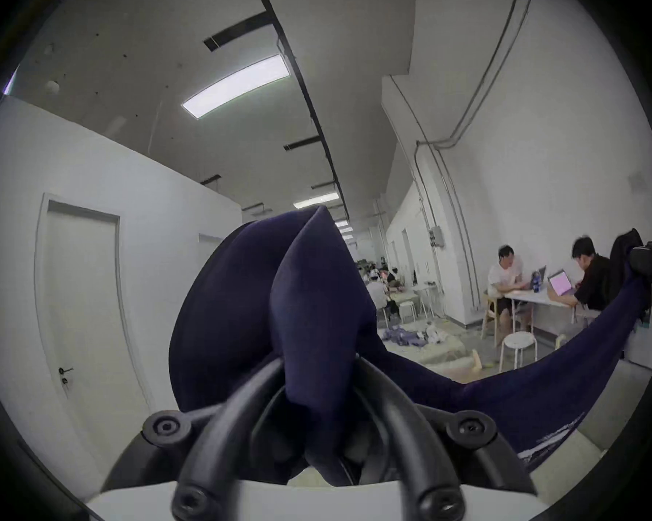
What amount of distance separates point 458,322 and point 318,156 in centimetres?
599.6

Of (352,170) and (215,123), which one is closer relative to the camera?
(215,123)

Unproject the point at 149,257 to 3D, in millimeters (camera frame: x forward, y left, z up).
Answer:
(1575, 1750, 24)

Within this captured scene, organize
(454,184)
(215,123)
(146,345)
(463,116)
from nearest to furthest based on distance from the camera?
(146,345), (463,116), (454,184), (215,123)

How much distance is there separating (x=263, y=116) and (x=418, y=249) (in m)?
4.958

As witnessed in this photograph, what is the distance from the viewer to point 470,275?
9.307 feet

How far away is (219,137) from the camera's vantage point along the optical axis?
411.6 centimetres

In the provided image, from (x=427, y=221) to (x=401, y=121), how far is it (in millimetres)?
2181

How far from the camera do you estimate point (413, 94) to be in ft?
10.187

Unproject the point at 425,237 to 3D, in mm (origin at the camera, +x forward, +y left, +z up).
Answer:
(4188, -2168, 509)

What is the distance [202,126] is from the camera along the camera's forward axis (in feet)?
11.633

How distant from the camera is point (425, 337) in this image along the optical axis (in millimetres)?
1973

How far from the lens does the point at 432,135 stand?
302.4 centimetres

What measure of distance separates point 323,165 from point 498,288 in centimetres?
646.5

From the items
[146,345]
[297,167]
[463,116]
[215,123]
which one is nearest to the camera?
[146,345]

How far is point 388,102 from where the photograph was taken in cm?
373.3

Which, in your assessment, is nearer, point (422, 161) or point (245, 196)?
point (422, 161)

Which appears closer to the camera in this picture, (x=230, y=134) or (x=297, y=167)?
(x=230, y=134)

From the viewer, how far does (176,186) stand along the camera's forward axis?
2064 millimetres

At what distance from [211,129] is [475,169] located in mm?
5470

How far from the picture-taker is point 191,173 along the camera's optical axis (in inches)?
201.28

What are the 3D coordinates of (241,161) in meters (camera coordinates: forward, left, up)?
(5.421, 2.522, 2.954)

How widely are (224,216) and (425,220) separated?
3796mm
